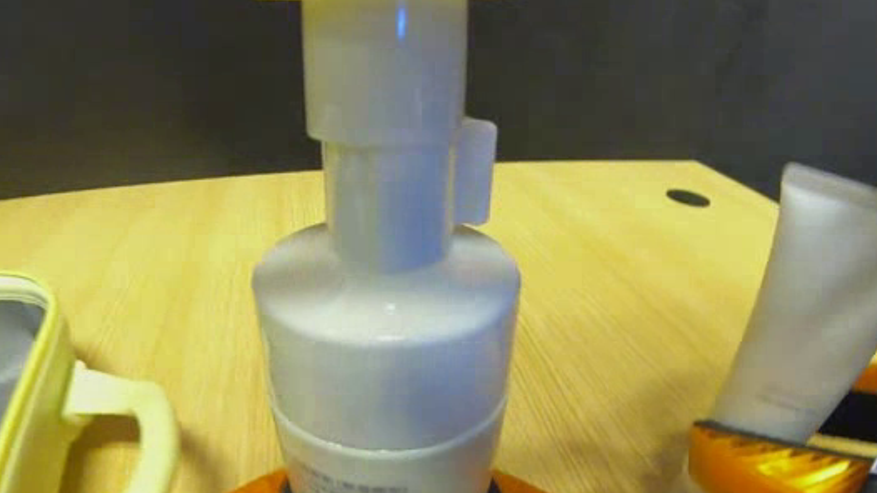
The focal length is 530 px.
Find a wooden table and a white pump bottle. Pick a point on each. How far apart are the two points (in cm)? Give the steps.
Wooden table: pixel (612, 282), depth ≈ 40.1 cm
White pump bottle: pixel (387, 315), depth ≈ 8.1 cm
Difference across the image ≈ 17.4 cm
Depth difference = 40.1 − 8.1 = 32.0 cm
Distance = √(difference across the image² + depth difference²) = √(17.4² + 32.0²) = 36.4 cm
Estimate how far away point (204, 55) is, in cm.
48.2
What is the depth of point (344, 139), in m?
0.078
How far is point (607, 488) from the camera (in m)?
0.228
